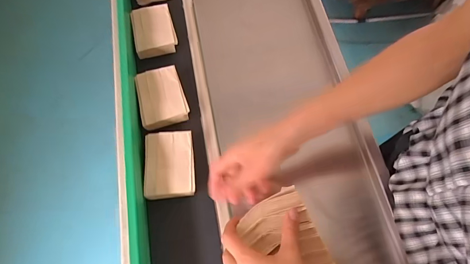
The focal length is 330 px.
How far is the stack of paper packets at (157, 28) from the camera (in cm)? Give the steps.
Edges: (148, 6), (158, 56)
Real size ≈ 9.8 cm
Size in the image = √((158 - 148)² + (56 - 6)²) = 51 px
Distance = focal length · real size / size in the image = 330 · 9.8 / 51 = 63.4 cm
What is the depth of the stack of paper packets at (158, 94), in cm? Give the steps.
Edges: (153, 69), (168, 126)
Real size ≈ 10.1 cm
Size in the image = √((168 - 153)² + (126 - 69)²) = 59 px
Distance = focal length · real size / size in the image = 330 · 10.1 / 59 = 56.5 cm
